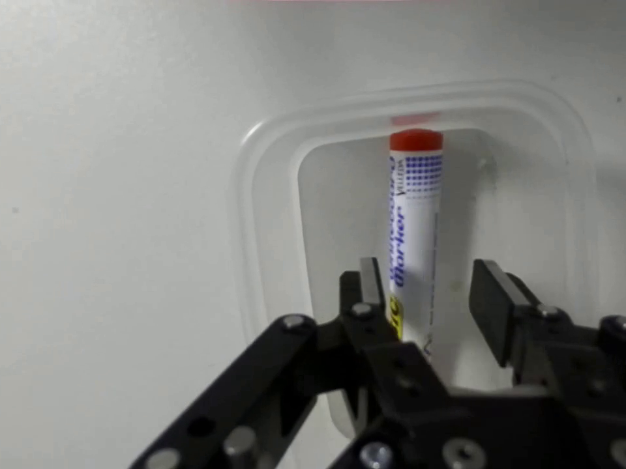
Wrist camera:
the white marker at [415, 214] z-depth: 17 centimetres
depth at point [205, 105]: 20 centimetres
Distance (point [205, 105], point [474, 430]): 16 centimetres
more distant: point [562, 187] or point [36, 390]: point [36, 390]
point [406, 294] observed depth: 18 centimetres
point [474, 430] vs point [370, 74] nearer camera: point [474, 430]
point [300, 128] camera depth: 20 centimetres
